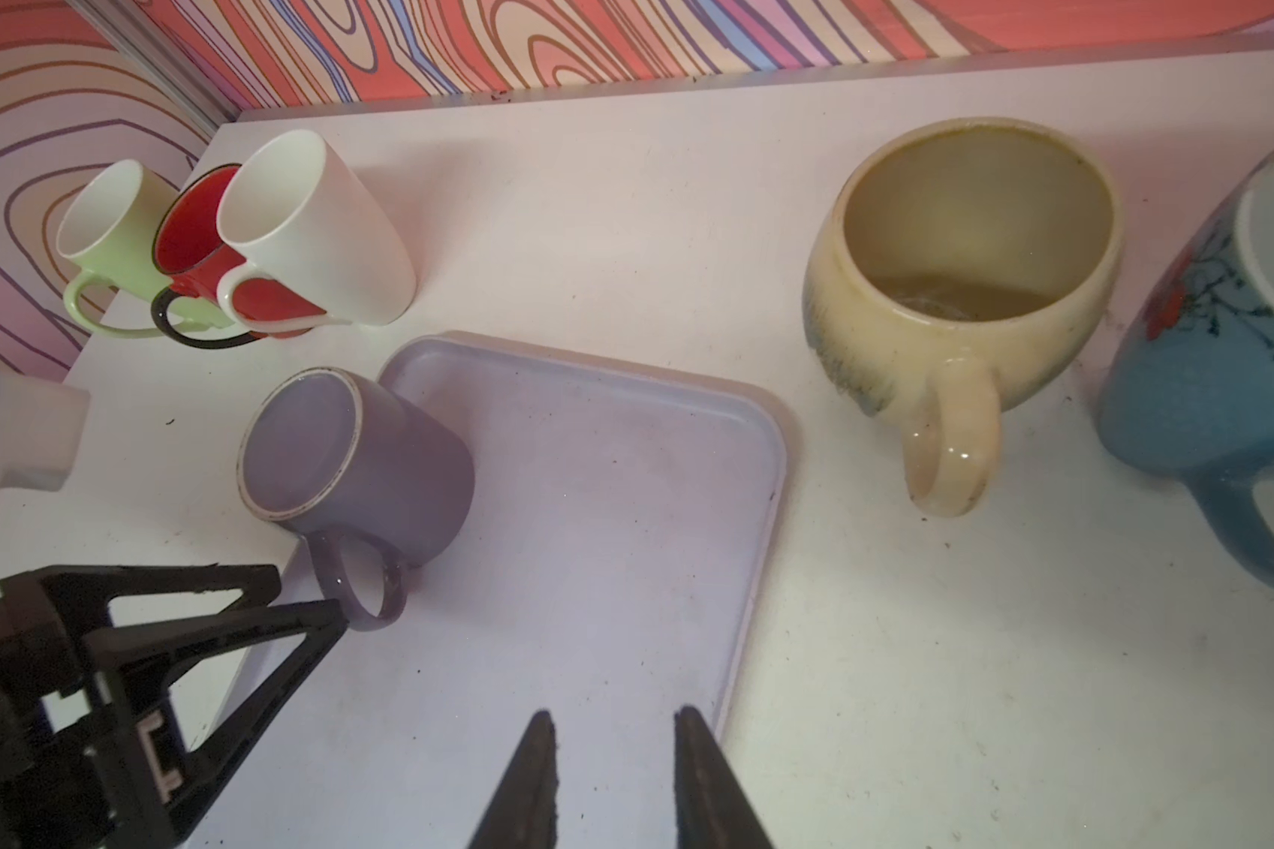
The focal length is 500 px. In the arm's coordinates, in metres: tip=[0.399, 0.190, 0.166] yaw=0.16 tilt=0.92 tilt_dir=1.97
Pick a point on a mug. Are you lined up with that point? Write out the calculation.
Mug: at (366, 459)
Going straight down, the gripper lands at: (704, 707)
Offset right in the picture ~ -0.135 m
Offset up in the picture ~ 0.100 m
Picture right, in the arm's axes = (cos(yaw), sin(yaw)) = (cos(0.16), sin(0.16)) = (0.987, 0.159)
Picture up, in the arm's axes = (-sin(yaw), cos(yaw)) = (-0.159, 0.987)
Move = offset right * picture right + offset up * picture up = -0.135 * (0.987, 0.159) + 0.100 * (-0.159, 0.987) = (-0.149, 0.077) m
Target = tip + move = (0.399, 0.190) + (-0.149, 0.077) = (0.250, 0.267) m
Length of the move = sqrt((-0.149)**2 + 0.077**2) = 0.168 m
Lined up (within 0.02 m)? 0.168 >= 0.02, so no
